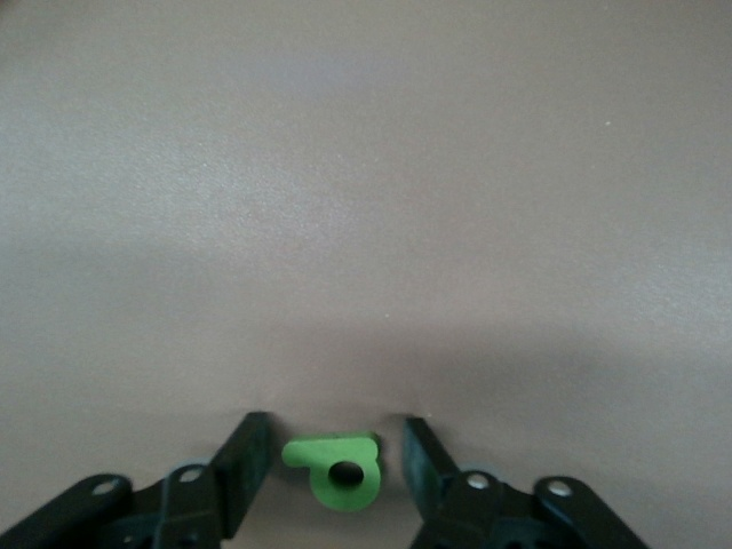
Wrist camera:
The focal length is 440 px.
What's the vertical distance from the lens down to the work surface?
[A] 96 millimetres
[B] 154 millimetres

[B] 154 millimetres

